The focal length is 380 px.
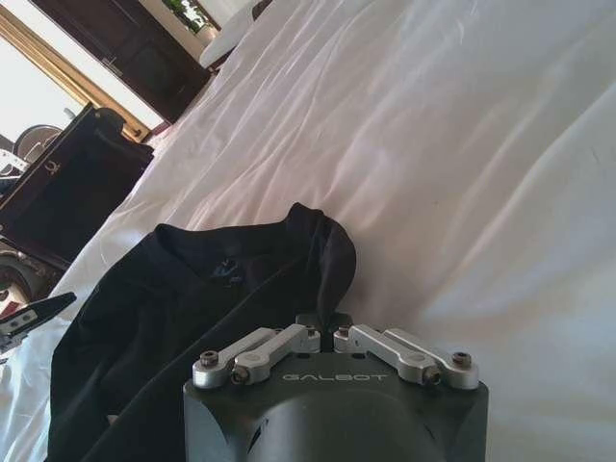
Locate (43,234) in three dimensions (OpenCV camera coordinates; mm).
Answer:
(-1878, -1, 2700)

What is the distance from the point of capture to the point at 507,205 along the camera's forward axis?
8.01 inches

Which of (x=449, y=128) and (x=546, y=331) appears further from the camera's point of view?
(x=449, y=128)

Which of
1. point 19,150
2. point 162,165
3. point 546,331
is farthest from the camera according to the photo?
point 19,150

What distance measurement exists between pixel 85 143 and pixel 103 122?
0.237 meters

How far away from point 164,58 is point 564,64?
5.099 metres

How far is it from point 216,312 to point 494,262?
0.706 ft

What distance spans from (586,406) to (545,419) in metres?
0.015

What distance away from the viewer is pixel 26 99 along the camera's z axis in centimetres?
440.0

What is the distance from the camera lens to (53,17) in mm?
3816

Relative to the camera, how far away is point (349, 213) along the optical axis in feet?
0.918

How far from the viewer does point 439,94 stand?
0.290 m

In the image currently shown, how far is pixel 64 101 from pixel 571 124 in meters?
5.644

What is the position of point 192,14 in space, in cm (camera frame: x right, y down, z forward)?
(-133.2, -262.2, 445.6)

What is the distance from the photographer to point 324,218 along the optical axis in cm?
26.4

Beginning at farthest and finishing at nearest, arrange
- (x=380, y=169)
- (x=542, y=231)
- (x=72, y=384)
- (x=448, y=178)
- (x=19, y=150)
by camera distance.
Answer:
(x=19, y=150)
(x=72, y=384)
(x=380, y=169)
(x=448, y=178)
(x=542, y=231)

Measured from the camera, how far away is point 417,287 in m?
0.210

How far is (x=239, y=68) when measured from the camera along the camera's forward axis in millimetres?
781

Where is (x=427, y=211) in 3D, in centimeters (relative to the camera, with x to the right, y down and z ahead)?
(7.7, -1.4, 23.5)

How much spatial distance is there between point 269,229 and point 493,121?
17.9 centimetres

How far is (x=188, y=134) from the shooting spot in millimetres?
700

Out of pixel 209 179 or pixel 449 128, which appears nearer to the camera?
pixel 449 128

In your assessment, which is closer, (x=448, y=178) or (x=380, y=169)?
(x=448, y=178)
